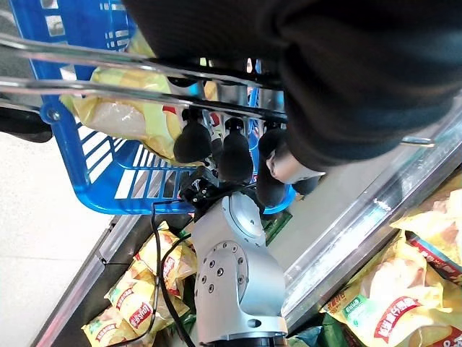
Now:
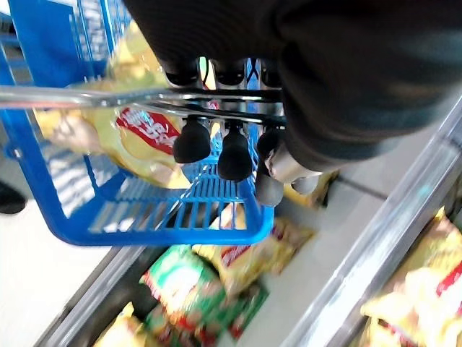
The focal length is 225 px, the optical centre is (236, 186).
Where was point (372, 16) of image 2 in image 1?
on the gripper
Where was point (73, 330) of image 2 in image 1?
[119, 240]
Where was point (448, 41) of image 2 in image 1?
on the gripper
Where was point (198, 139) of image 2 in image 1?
on the gripper
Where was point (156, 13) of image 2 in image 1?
on the gripper
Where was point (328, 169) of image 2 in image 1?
on the gripper
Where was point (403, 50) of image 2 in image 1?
on the gripper
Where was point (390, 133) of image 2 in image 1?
on the gripper
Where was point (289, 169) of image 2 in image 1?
on the gripper
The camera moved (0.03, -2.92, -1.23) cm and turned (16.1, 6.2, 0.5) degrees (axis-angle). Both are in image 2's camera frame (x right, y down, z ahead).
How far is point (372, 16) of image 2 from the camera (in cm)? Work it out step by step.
Match in image 1: it moves with the camera, so can't triangulate
Depth ≈ 4.0 cm
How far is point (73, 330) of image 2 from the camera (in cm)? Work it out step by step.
Match in image 1: (119, 240)
Lens distortion: small
With the camera's turn undone = (119, 240) rotated by (-16.1, -6.2, -0.5) degrees = (69, 322)
Parallax in y = 322 - 330 = -8 px, too small to triangulate
Depth ≈ 68.1 cm
